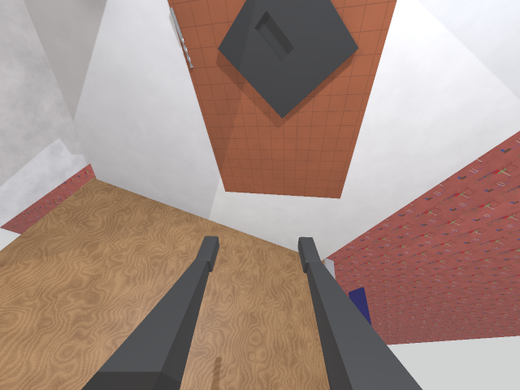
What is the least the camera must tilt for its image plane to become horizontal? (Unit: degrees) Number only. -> 46
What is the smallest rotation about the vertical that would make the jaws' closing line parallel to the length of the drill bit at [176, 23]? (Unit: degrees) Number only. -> 80
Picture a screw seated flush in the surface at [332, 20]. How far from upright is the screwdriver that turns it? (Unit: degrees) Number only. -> 0
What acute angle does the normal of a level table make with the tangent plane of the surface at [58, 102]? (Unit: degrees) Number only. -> 0
